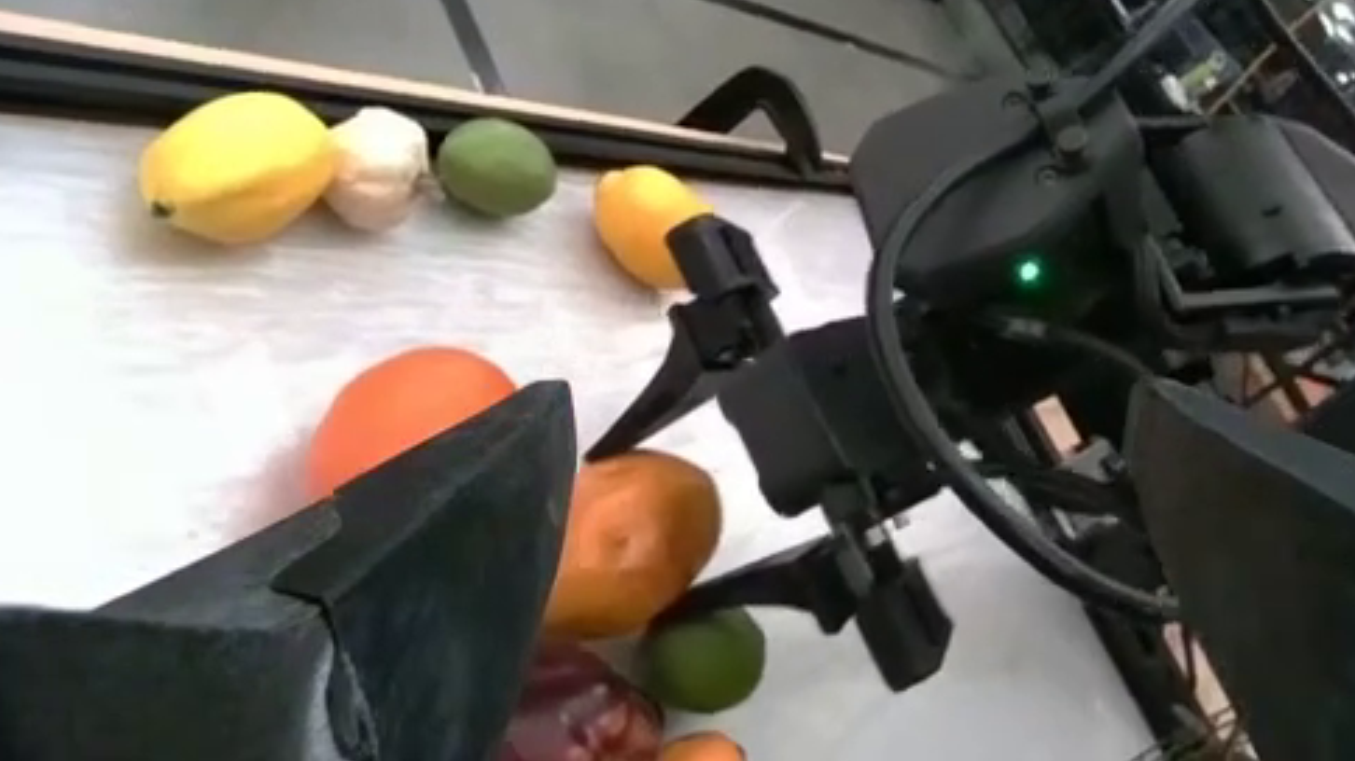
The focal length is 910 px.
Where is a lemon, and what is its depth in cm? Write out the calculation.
Pixel: (239, 166)
Edges: (169, 223), (309, 111)
Span in pixels = sqrt((309 - 169)^2 + (223 - 111)^2) = 179 px
Real span ≈ 6.1 cm
Depth = focal length * real span / span in pixels = 910 * 6.1 / 179 = 31.0 cm
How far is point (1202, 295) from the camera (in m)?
0.251
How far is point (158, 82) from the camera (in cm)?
33.6
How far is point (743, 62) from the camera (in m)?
2.800
